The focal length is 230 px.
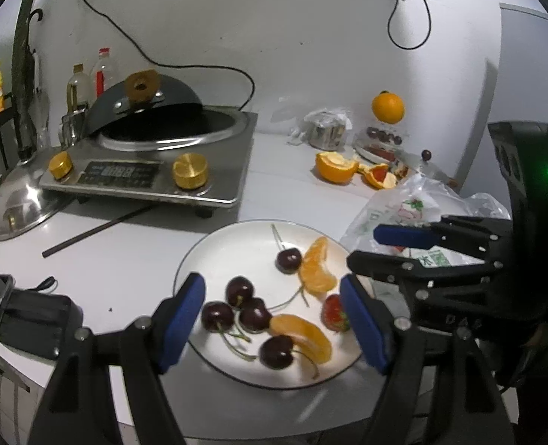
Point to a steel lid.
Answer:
[17,205]

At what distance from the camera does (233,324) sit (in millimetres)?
176

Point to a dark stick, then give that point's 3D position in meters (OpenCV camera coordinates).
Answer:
(96, 230), at (-0.242, 0.013, 0.245)

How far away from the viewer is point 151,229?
0.890 feet

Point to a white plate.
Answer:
(235, 250)

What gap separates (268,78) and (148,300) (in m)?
0.625

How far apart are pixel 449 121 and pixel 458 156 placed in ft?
0.643

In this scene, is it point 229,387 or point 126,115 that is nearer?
point 229,387

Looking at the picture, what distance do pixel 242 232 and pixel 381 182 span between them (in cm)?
36.3

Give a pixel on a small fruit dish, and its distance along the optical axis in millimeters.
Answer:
(381,142), 576 millimeters

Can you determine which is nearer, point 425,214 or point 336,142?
point 425,214

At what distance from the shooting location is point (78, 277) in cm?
18.7

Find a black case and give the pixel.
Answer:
[29, 314]

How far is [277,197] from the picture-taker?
1.234ft

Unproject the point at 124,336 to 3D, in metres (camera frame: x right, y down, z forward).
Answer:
(-0.054, 0.042, 0.062)

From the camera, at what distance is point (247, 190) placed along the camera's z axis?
0.382 m

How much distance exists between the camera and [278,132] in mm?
673

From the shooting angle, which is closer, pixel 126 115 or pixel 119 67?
pixel 126 115

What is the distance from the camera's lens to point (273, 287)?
22.3cm

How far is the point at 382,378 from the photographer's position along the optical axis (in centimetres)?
15.9

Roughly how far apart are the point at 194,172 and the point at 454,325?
245mm

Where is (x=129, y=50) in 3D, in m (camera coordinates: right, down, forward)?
(-0.425, -0.508, 0.431)

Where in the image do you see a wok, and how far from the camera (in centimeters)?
(166, 126), 32.3 centimeters
